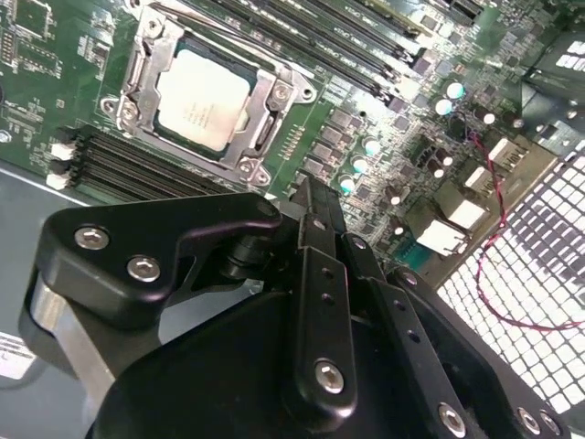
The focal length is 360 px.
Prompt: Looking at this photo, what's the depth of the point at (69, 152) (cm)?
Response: 20.0 cm

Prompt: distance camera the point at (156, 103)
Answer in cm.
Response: 19.3 cm

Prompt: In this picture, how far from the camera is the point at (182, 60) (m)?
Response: 0.182 m

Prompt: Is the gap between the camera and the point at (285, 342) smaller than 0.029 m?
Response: no

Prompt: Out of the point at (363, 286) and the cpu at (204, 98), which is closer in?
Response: the point at (363, 286)

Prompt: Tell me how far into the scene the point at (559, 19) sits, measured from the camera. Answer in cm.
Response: 17.3 cm

